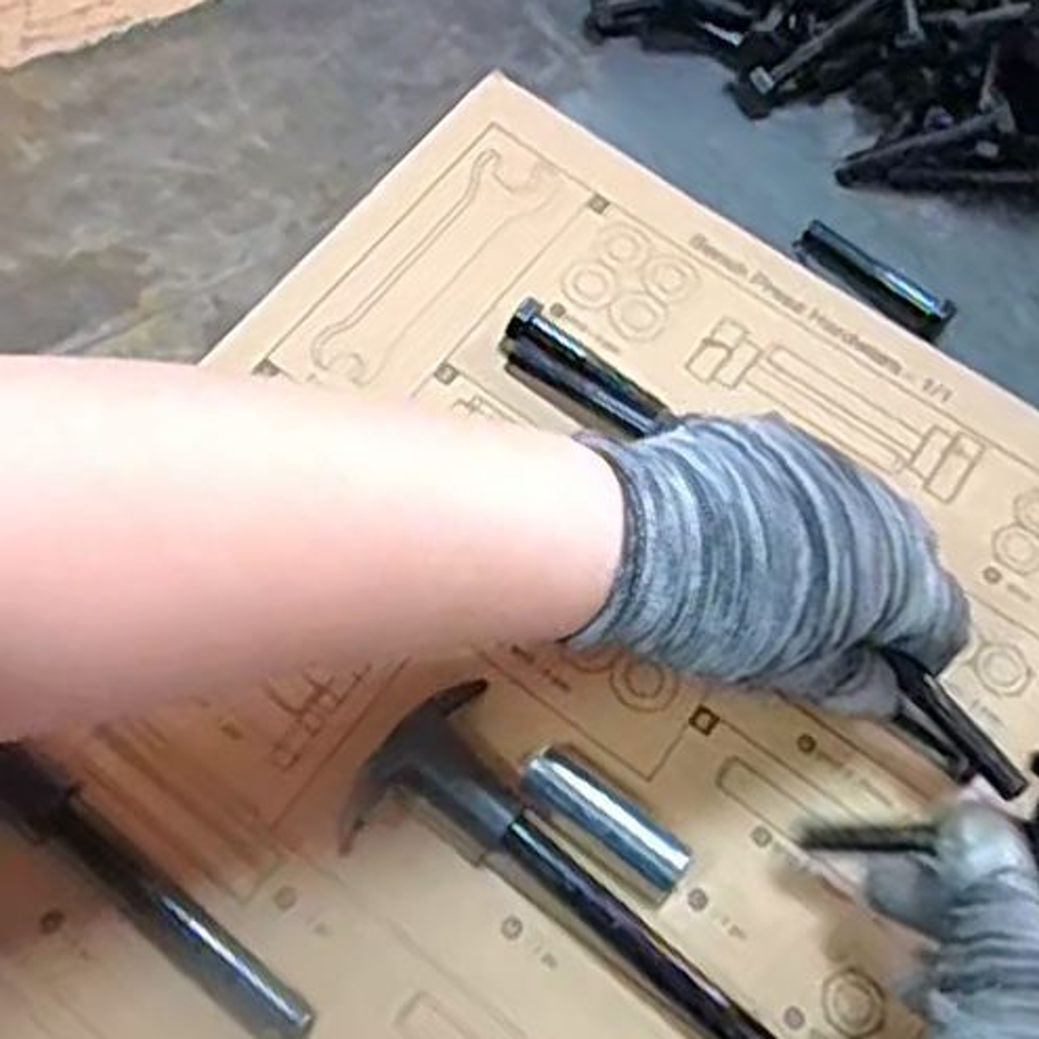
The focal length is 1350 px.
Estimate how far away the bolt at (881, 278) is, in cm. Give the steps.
Opposite edges: (799, 235), (947, 329)
Actual size ≈ 6.4 cm
Size in the image = √((947 − 799)² + (329 − 235)²) = 175 px
Distance = focal length × actual size / size in the image = 1350 × 6.4 / 175 = 49.4 cm
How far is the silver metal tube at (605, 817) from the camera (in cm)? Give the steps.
Opposite edges: (526, 761), (681, 883)
Actual size ≈ 5.6 cm
Size in the image = √((681 − 526)² + (883 − 761)²) = 197 px
Distance = focal length × actual size / size in the image = 1350 × 5.6 / 197 = 38.4 cm
